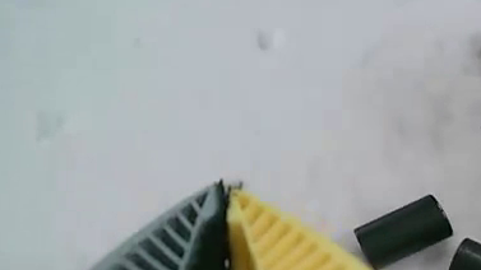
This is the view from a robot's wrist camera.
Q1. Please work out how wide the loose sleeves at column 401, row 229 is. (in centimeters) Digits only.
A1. 1.7

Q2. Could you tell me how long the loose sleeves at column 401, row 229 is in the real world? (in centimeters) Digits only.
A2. 3.5

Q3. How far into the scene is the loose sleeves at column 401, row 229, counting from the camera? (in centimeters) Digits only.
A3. 22.0

